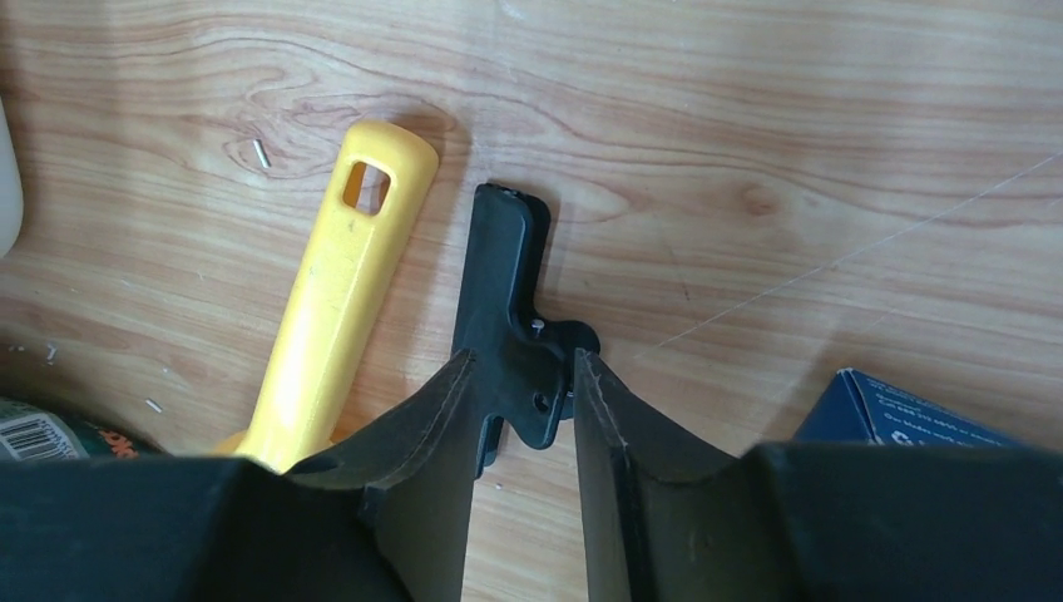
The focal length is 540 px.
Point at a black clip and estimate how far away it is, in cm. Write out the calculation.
Pixel: (525, 345)
Opposite edges: (494, 184), (545, 446)
Size in the image = sqrt((545 - 494)^2 + (446 - 184)^2) = 267 px
Physical size ≈ 7.4 cm
Distance = focal length * physical size / size in the image = 540 * 7.4 / 267 = 15.0 cm
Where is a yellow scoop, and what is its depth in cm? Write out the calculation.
Pixel: (356, 243)
Opposite edges: (295, 284), (375, 316)
Size in the image = sqrt((375 - 295)^2 + (316 - 284)^2) = 86 px
Physical size ≈ 2.3 cm
Distance = focal length * physical size / size in the image = 540 * 2.3 / 86 = 14.4 cm
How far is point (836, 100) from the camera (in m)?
0.118
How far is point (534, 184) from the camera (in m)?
0.147
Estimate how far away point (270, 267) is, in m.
0.188
